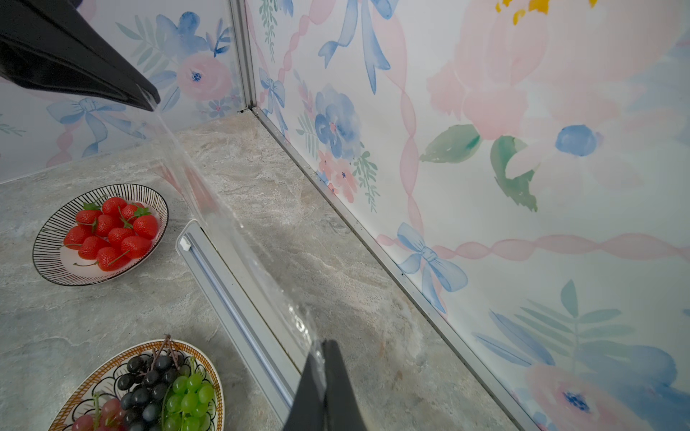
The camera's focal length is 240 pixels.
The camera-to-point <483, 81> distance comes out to 269 millimetres.
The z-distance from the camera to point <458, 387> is 394 millimetres.
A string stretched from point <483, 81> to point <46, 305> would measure 697 millimetres.
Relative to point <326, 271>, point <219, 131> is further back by 189 millimetres.
